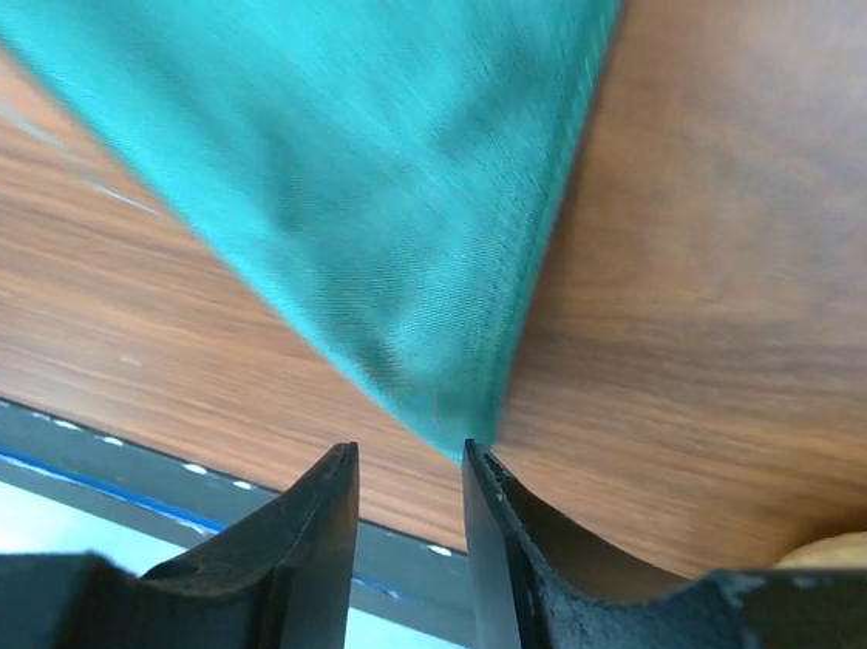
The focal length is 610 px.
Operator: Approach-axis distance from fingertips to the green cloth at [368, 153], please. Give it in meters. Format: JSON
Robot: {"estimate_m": 0.019}
